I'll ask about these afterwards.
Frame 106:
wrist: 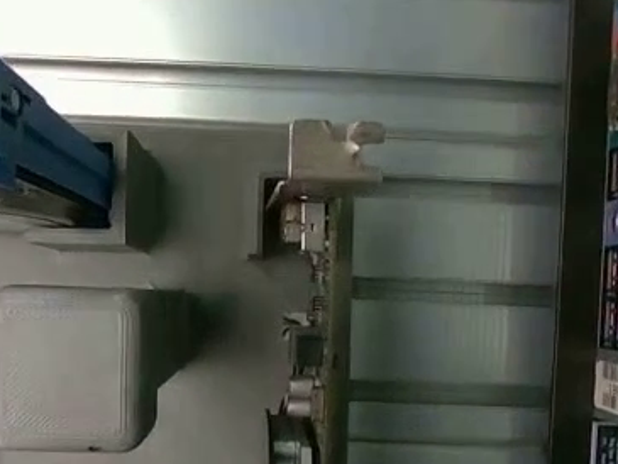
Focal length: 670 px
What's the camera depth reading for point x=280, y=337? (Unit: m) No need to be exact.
about 0.25m

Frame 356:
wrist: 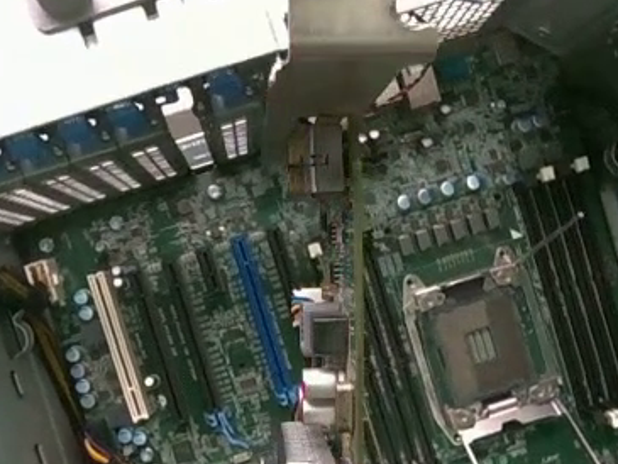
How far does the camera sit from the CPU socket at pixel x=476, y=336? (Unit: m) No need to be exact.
about 0.39m

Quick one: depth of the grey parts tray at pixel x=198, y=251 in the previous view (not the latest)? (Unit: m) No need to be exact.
about 0.25m

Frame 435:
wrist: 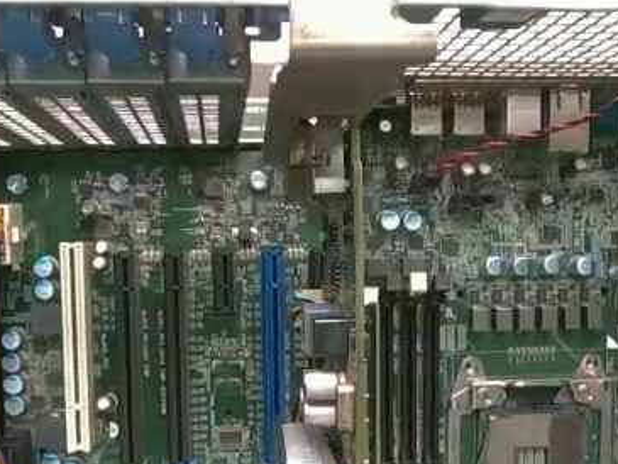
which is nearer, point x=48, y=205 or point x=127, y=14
point x=127, y=14

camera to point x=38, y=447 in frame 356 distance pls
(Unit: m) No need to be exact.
about 0.31m

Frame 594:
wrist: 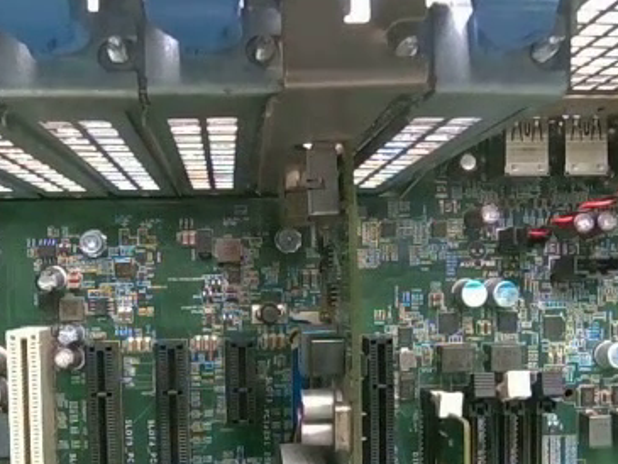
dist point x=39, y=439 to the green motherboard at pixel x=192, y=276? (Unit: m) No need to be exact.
about 0.06m

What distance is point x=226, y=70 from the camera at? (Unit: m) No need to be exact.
about 0.10m

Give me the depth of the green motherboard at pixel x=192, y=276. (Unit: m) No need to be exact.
about 0.20m

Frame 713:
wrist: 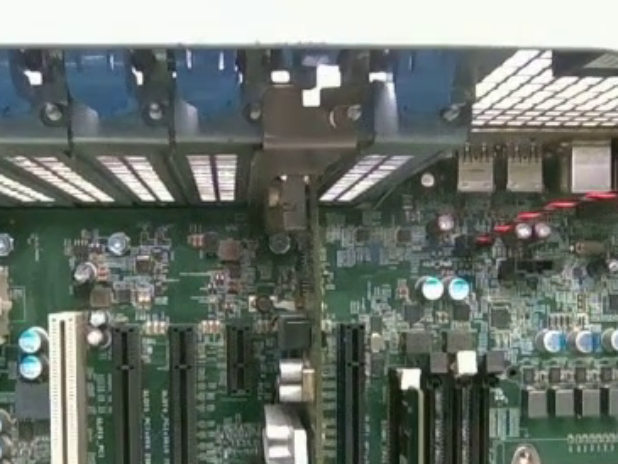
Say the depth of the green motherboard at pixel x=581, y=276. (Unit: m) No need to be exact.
about 0.26m

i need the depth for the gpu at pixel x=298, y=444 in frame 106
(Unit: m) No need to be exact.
about 0.18m

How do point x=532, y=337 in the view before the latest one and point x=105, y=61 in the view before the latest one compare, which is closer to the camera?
point x=105, y=61 in the view before the latest one

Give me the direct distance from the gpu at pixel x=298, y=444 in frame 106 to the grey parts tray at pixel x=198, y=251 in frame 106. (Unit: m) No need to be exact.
about 0.10m

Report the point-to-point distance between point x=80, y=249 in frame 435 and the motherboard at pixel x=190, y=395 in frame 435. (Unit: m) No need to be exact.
about 0.08m

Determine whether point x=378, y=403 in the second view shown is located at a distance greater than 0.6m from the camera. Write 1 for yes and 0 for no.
0

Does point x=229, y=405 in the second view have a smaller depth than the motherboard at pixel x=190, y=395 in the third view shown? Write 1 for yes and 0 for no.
0

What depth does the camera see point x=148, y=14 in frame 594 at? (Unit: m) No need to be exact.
about 0.09m

